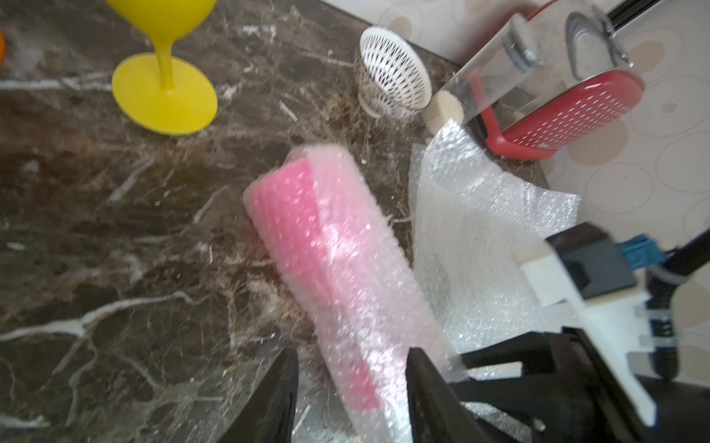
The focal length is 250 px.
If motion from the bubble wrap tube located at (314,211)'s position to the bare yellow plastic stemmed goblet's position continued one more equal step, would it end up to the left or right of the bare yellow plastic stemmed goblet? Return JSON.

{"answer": "left"}

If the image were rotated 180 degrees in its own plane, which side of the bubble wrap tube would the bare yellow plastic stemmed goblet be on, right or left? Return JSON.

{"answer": "right"}

